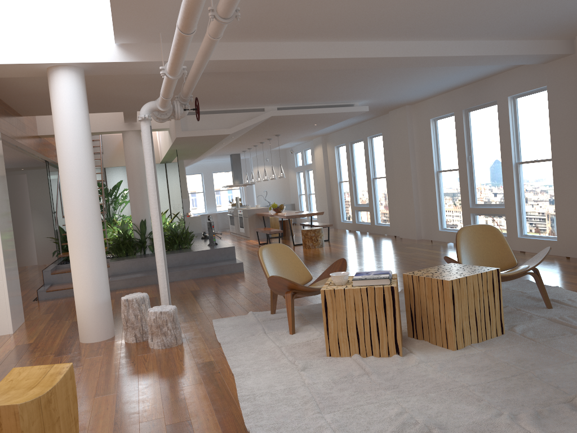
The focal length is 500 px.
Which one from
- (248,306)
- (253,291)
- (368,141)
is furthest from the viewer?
(368,141)

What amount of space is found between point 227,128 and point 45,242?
6.85m

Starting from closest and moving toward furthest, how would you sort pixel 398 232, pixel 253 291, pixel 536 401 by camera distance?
pixel 536 401 < pixel 253 291 < pixel 398 232

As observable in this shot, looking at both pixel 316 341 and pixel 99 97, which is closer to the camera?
pixel 316 341

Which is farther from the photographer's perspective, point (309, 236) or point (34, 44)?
point (309, 236)

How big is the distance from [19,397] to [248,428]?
1159 mm

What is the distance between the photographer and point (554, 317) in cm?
406

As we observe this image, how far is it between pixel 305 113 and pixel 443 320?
5601mm

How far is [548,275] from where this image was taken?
5755mm

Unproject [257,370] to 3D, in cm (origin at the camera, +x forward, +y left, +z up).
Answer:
(358, 22, -110)

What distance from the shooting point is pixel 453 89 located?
866 centimetres

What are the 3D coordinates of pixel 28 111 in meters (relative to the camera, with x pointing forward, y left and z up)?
(6.97, 3.63, 1.47)

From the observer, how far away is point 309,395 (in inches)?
120

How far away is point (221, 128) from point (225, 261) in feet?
7.37

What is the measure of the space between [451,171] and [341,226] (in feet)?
17.3

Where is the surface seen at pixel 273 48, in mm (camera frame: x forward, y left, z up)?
(5154, 160, 1735)

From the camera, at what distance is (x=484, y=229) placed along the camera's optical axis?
5.02 metres

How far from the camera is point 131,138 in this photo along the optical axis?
8.83 meters

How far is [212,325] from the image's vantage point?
4979 millimetres

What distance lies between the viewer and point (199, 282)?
7561 mm

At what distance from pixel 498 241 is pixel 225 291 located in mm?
3478

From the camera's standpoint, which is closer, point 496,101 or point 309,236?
point 496,101

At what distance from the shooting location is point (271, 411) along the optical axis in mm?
2907
